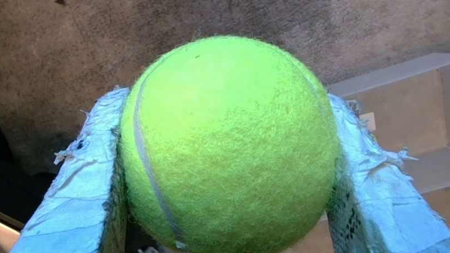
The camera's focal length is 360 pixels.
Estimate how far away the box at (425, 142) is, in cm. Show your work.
True size ~ 18.6 cm
Edge pixels: (404, 63), (438, 188)
Size in the image = sqrt((438 - 404)**2 + (188 - 63)**2) = 130 px
Distance from the camera = focal length * true size / size in the image = 360 * 18.6 / 130 = 51.5 cm
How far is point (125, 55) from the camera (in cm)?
51.8
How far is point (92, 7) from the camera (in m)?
0.50
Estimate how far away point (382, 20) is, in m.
0.50
